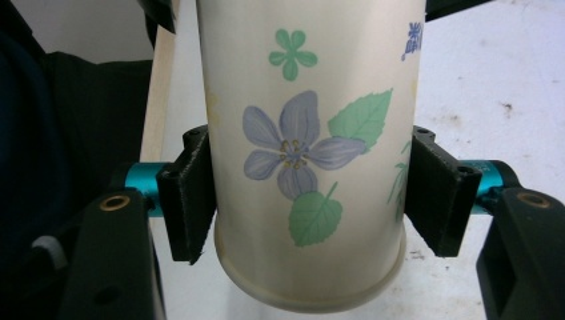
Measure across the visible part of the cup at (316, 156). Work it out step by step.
Actual size ≈ 5.6 cm
Opposite edges: (212, 156), (408, 156)
Size in pixels = 408 − 212 = 196 px
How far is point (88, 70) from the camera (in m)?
0.308
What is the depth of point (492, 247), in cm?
7.1
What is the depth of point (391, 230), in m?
0.087
